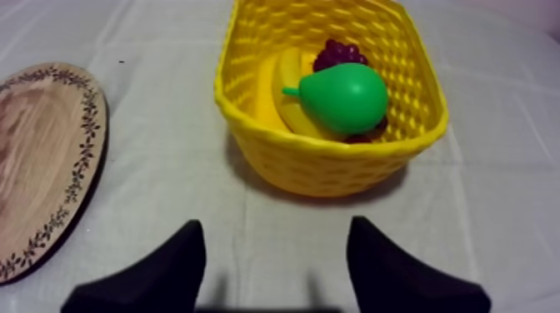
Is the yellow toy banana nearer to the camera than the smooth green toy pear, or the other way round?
the smooth green toy pear
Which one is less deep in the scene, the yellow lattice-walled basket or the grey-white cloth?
the yellow lattice-walled basket
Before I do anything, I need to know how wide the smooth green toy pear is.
7.5 centimetres
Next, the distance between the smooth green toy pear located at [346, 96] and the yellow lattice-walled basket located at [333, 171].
7.2 centimetres
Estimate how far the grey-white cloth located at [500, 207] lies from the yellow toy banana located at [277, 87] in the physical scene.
28.3 centimetres
